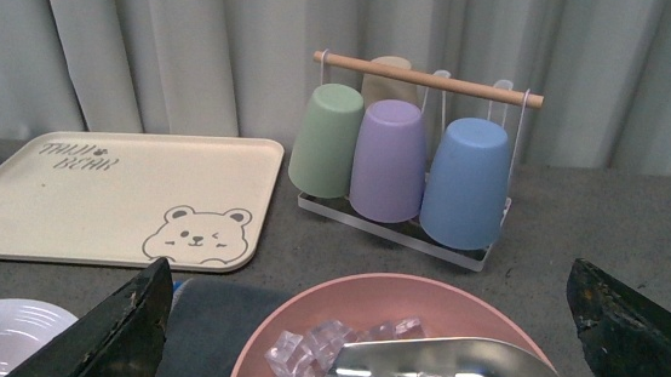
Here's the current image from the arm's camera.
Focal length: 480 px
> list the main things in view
cups on a rack, cream tray or board, pink bowl, clear cubes, metal scoop, dark cloth, white dish, curtain, gripper fingers
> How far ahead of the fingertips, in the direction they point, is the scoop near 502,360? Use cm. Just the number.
11.4
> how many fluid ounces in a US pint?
16 fluid ounces
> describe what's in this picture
A gripper's view of a dark tabletop with a pink bowl holding clear ice-like cubes and a metal scoop, a cream board with a bear drawing, and colored cups on a rack in front of a grey curtain.
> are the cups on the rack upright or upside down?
upside down
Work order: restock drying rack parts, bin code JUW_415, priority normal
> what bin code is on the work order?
JUW_415
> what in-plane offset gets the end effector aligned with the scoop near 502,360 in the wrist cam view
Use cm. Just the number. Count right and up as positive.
(+10.1, -17.8)
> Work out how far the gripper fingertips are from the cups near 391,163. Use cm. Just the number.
36.2
